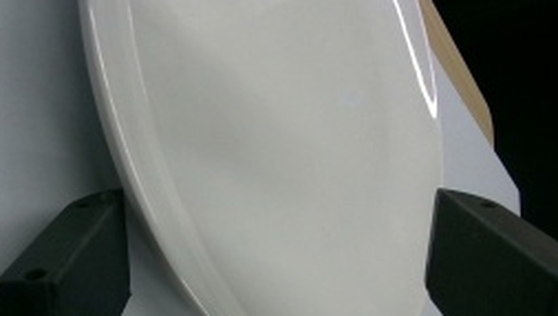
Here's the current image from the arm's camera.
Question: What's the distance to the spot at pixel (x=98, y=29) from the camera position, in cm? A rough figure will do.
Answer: 9

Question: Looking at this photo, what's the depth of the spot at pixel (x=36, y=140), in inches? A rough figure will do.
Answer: 3

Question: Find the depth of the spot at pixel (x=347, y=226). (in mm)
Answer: 186

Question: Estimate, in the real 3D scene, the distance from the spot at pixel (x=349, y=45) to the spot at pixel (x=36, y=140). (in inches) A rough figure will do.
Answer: 6

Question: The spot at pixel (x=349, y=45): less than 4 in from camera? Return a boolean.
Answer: false

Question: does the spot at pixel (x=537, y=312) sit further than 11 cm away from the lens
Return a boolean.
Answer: false

